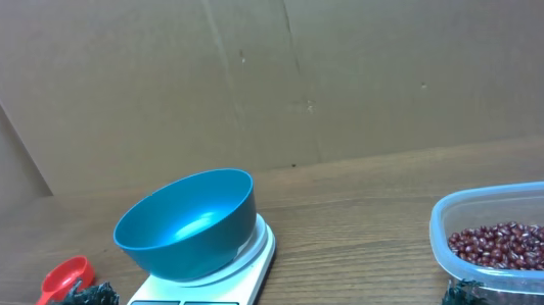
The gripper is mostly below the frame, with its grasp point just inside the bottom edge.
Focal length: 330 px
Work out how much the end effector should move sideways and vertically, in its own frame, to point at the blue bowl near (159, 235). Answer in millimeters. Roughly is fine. Move the gripper 161 mm left and 173 mm down.
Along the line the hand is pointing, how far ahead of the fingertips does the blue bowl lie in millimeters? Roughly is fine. 294 mm along the approach axis.
